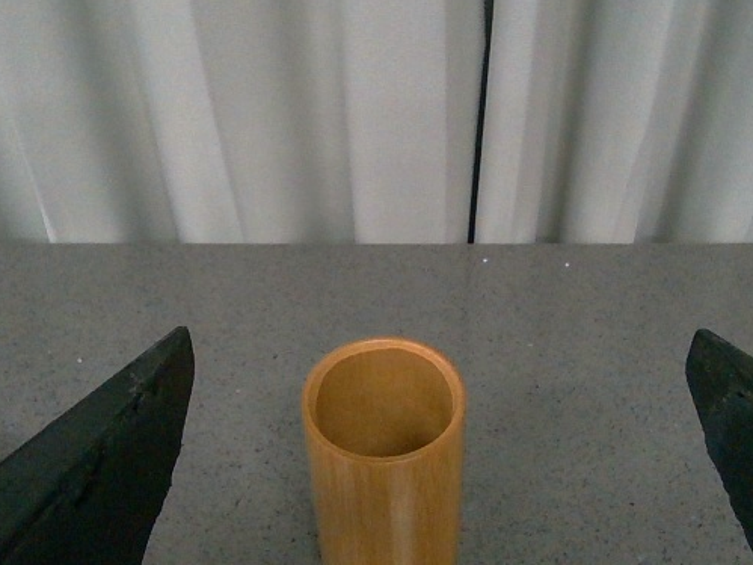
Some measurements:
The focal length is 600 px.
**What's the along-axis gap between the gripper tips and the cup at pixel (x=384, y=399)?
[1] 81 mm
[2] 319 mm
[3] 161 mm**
3

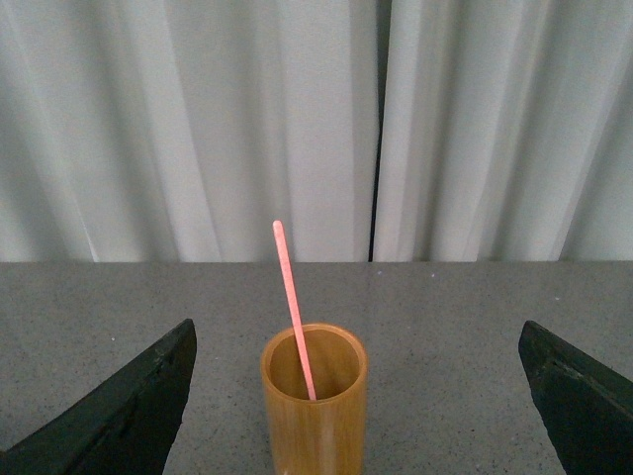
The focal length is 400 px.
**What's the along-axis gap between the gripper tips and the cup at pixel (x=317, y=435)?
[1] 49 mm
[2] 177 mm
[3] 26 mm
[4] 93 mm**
4

